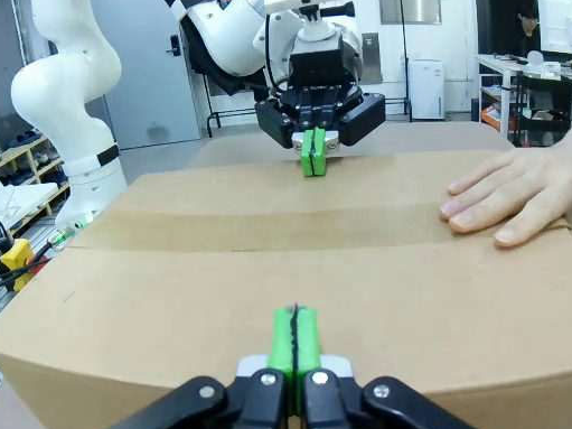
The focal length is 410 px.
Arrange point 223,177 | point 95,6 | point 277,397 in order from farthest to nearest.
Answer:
point 95,6
point 223,177
point 277,397

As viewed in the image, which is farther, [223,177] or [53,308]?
[223,177]

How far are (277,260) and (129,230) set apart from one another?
0.12 m

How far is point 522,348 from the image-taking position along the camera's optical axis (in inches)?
5.64

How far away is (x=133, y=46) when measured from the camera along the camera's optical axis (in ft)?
11.34

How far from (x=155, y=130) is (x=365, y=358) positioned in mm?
4133

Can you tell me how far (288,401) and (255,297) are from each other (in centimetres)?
9.5

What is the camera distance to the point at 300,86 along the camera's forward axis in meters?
0.38

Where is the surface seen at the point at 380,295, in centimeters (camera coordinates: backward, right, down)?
(-19.0, 4.6, 3.9)

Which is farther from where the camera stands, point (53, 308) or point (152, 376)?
point (53, 308)

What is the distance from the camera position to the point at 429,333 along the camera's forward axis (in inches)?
6.38

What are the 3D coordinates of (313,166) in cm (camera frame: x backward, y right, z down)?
(-32.1, 2.3, -3.9)

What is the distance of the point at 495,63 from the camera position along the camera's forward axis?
2.49 meters

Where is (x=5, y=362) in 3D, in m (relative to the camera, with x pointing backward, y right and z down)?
(-0.172, -0.156, 0.082)

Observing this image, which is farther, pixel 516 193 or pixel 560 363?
pixel 516 193

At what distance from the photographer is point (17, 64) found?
110.85 inches

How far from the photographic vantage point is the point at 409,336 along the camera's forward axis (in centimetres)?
16.2

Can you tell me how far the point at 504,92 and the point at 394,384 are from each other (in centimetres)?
286.9

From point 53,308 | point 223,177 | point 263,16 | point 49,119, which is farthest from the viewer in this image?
point 49,119

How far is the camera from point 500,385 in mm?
132

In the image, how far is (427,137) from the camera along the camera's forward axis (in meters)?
0.70

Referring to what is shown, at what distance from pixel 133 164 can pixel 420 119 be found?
280.7 centimetres

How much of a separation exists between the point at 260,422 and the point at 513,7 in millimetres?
4244
